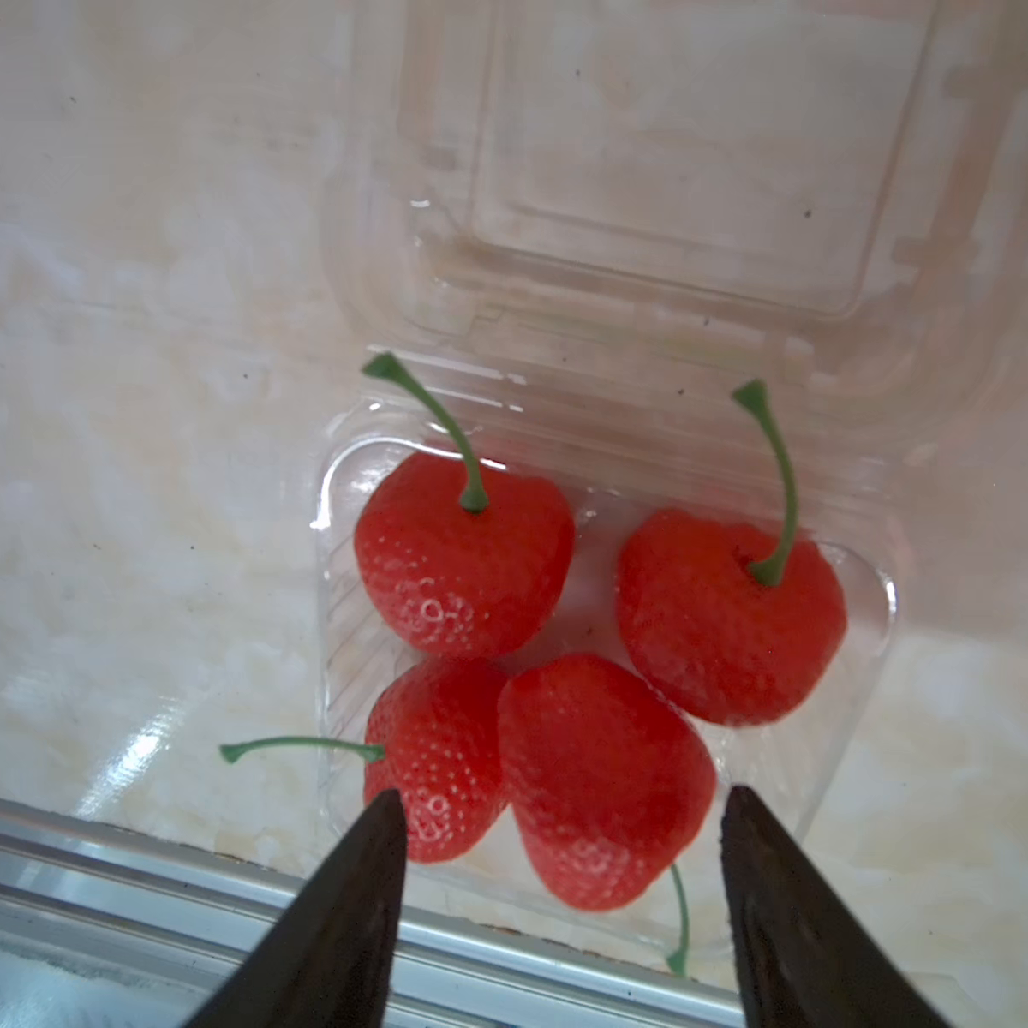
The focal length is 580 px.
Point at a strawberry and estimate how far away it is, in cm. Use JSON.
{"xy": [608, 768], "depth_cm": 10.1}
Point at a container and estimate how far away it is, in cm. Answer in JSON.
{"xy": [654, 201], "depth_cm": 10.4}
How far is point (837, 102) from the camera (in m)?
0.095
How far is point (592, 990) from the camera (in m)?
0.183
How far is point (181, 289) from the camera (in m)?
0.125
